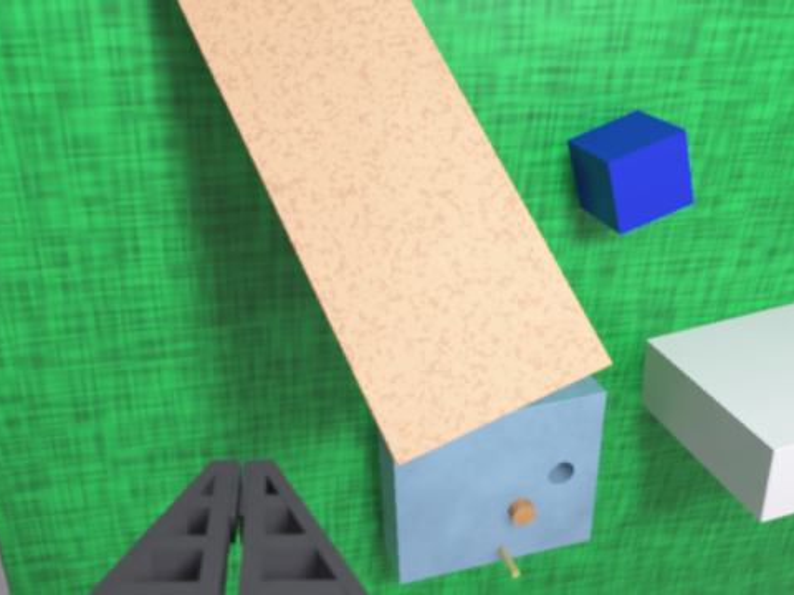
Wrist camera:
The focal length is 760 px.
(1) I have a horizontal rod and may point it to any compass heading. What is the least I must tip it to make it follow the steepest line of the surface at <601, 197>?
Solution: 90°
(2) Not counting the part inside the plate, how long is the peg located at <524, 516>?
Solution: 8 mm
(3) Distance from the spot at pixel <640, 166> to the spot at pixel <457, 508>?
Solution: 243 mm
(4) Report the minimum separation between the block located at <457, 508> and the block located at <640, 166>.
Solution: 113 mm
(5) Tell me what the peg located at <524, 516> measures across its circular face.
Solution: 17 mm
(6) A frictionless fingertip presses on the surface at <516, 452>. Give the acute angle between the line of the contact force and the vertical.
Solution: 0°
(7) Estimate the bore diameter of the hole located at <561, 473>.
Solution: 19 mm
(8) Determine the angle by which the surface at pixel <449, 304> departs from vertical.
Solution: 48°
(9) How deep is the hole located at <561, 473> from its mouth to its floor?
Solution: 14 mm
